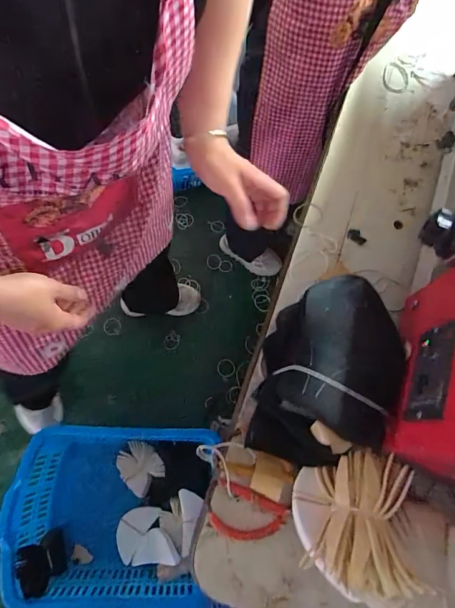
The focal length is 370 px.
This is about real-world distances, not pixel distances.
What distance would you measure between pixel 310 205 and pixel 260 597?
510mm

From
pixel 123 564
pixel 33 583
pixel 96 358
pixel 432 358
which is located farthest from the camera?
pixel 96 358

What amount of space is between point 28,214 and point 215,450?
1.060ft

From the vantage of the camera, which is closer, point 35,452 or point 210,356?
point 35,452

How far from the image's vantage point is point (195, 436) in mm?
1003

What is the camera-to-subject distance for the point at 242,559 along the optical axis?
1.326 ft

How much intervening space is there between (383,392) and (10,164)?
1.247ft

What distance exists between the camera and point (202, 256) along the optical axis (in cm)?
134.4

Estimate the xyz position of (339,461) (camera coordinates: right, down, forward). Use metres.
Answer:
(0.123, 0.173, 0.402)

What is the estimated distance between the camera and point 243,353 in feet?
4.09

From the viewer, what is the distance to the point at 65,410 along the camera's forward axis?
111.4 centimetres

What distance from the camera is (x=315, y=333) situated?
0.40 meters

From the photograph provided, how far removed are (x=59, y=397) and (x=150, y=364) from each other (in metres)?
0.30

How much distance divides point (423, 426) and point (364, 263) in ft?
0.88

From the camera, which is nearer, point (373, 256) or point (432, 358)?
point (432, 358)

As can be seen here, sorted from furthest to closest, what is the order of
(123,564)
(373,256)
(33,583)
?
(123,564), (33,583), (373,256)

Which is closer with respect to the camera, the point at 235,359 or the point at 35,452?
the point at 35,452

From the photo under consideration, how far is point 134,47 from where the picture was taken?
0.689 feet

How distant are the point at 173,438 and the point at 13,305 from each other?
73.7 centimetres

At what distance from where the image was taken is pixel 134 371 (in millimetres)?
1250

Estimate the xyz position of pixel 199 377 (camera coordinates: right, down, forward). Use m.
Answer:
(-0.094, 0.251, 1.241)

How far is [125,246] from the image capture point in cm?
55.0

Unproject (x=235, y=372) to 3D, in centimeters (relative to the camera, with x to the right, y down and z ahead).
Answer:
(2.6, 22.9, 122.4)
